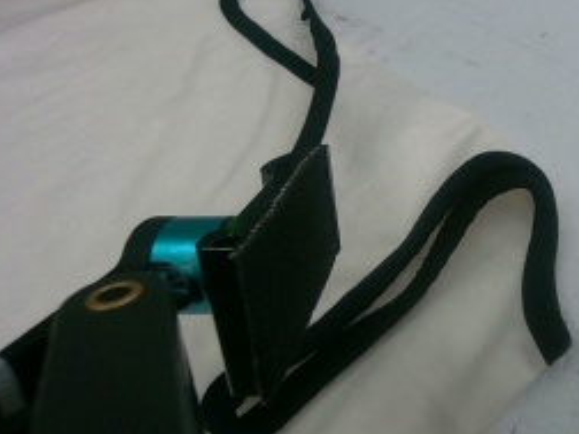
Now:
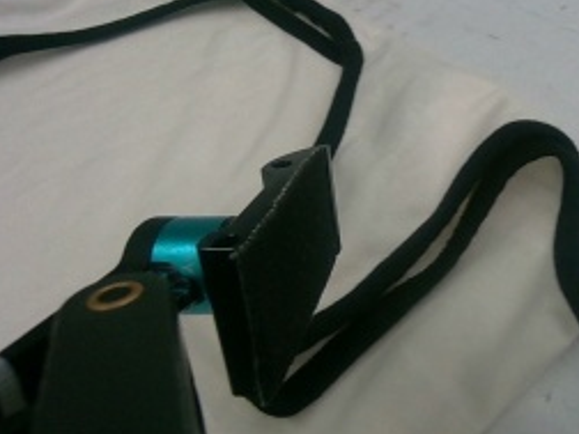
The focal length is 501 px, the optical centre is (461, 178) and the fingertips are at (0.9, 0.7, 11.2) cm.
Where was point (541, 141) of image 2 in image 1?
[512, 172]
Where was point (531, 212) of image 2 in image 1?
[501, 244]
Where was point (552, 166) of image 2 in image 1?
[523, 198]
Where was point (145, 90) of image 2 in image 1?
[126, 113]
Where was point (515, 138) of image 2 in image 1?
[487, 169]
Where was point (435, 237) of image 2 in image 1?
[405, 266]
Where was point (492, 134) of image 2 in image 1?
[465, 164]
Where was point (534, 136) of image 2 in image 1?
[505, 167]
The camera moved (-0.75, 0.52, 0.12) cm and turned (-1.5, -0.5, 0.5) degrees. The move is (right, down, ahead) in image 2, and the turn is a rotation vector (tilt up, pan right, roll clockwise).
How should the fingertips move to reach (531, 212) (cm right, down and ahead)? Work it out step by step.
Match in image 1: (501, 244)
Lens distortion: small
With the camera's turn undone = (501, 244) rotated by (1.5, 0.5, -0.5) degrees = (506, 230)
Shift in x = 506 - 531 = -25 px
Pixels from centre = 506 - 461 = 45 px
Depth = (focal length * move right - pixels from centre * move ahead) / shift = (501 * (-0.75) - 45 * 0.12) / (-25) = (-375.75 - 5.4) / (-25) = -381.15 / (-25) = 15.2 cm
Right of the camera = (x - centre x) * depth / focal length = (531 - 461) * 15.2 / 501 = 2.1 cm
Down from the camera = (y - centre y) * depth / focal length = (212 - 178) * 15.2 / 501 = 1.0 cm
Offset = (right, down, depth) - fingertips = (2.1, 1.0, 15.2) - (0.9, 0.7, 11.2) = (1.2, 0.3, 4.0) cm
Between the fingers? no
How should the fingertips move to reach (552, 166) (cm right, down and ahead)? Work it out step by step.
Match in image 1: (523, 198)
Lens distortion: small
With the camera's turn undone = (523, 198) rotated by (1.5, 0.5, -0.5) degrees = (528, 184)
Shift in x = 528 - 552 = -24 px
Pixels from centre = 528 - 461 = 67 px
Depth = (focal length * move right - pixels from centre * move ahead) / shift = (501 * (-0.75) - 67 * 0.12) / (-24) = (-375.75 - 8.04) / (-24) = -383.79 / (-24) = 16.0 cm
Right of the camera = (x - centre x) * depth / focal length = (552 - 461) * 16.0 / 501 = 2.9 cm
Down from the camera = (y - centre y) * depth / focal length = (166 - 178) * 16.0 / 501 = -0.4 cm
Offset = (right, down, depth) - fingertips = (2.9, -0.4, 16.0) - (0.9, 0.7, 11.2) = (2.0, -1.1, 4.8) cm
Between the fingers? no
